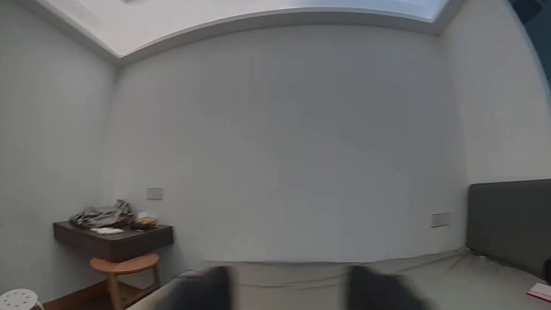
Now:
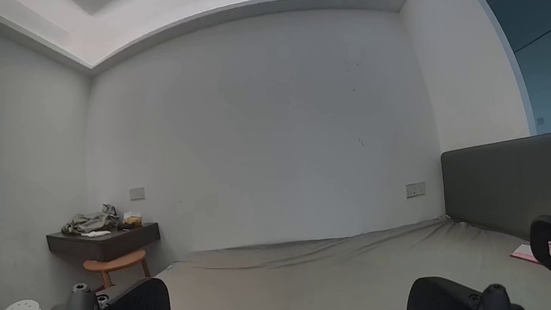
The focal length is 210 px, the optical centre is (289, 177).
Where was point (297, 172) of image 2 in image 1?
[327, 192]
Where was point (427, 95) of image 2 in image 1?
[459, 125]
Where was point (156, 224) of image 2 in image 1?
[170, 228]
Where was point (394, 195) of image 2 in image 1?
[419, 224]
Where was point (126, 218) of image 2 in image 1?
[140, 218]
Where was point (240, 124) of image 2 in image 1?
[272, 135]
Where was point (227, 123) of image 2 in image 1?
[259, 133]
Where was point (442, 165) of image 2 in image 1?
[468, 198]
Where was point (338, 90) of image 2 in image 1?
[374, 111]
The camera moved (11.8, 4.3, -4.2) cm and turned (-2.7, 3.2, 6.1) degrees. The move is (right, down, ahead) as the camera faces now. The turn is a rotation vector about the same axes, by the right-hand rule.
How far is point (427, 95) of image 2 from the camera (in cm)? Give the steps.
Match in image 1: (459, 125)
Lens distortion: too large to triangulate
Depth by eye ≈ 139.2 cm
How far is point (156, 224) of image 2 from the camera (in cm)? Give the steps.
Match in image 1: (170, 228)
Lens distortion: too large to triangulate
Depth by eye ≈ 144.5 cm
